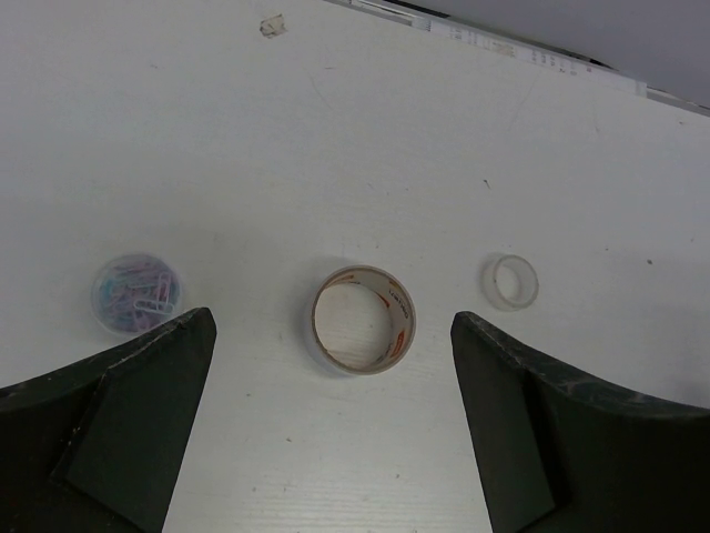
1. how far do I still have to push forward to be even with the beige tape roll located at (x=395, y=299)
About 13.0 cm, forward only.
2. How much lateral travel brings the tool tip in line with the beige tape roll located at (x=395, y=299)?
4.5 cm right, approximately.
